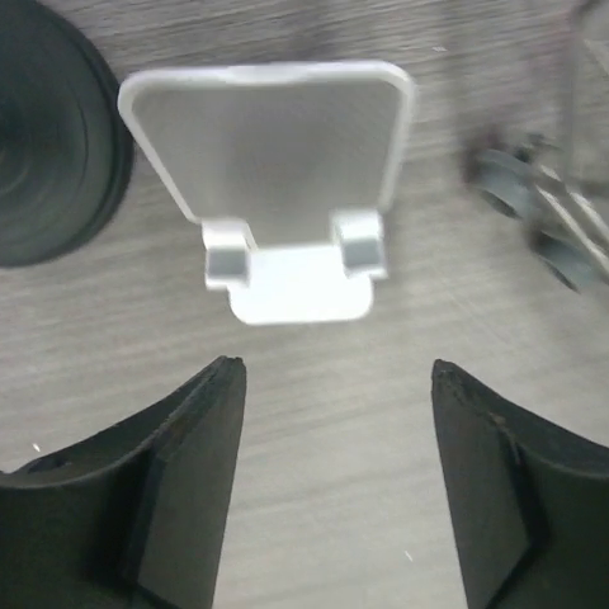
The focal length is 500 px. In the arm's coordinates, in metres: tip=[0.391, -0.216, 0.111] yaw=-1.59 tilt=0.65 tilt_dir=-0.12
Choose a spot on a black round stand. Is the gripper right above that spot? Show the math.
Black round stand: pixel (36, 138)
Spot straight below the gripper: (325, 303)
Gap right in the picture: about -0.115 m
Gap up in the picture: about 0.072 m
Picture right, in the arm's axes = (cos(yaw), sin(yaw)) = (cos(-1.59), sin(-1.59)) = (-0.019, -1.000)
Picture up, in the arm's axes = (-sin(yaw), cos(yaw)) = (1.000, -0.019)
Move = gap right * picture right + gap up * picture up = -0.115 * (-0.019, -1.000) + 0.072 * (1.000, -0.019) = (0.074, 0.114) m
Target = tip + move = (0.391, -0.216) + (0.074, 0.114) = (0.465, -0.102) m
Length of the move = sqrt(0.074^2 + 0.114^2) = 0.136 m
Lined up (within 0.02 m)? 0.136 >= 0.02, so no
